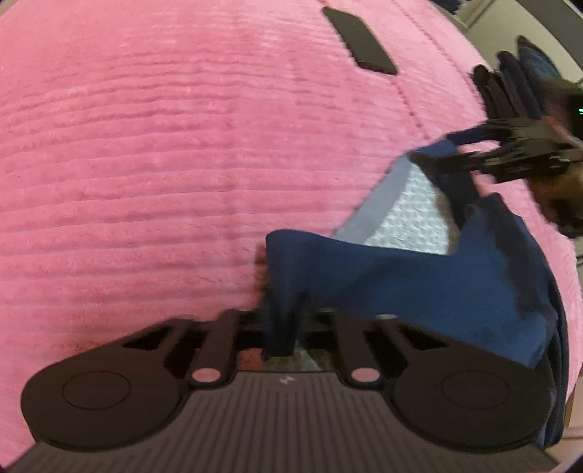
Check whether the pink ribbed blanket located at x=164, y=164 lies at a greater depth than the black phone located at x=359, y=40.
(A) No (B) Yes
A
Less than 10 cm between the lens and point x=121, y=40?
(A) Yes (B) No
B
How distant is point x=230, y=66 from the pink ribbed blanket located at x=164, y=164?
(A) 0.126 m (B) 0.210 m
A
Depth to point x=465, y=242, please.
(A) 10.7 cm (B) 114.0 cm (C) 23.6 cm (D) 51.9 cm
C
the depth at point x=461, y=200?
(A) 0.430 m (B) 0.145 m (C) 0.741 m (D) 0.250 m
D
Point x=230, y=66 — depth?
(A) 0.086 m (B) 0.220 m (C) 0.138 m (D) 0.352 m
B
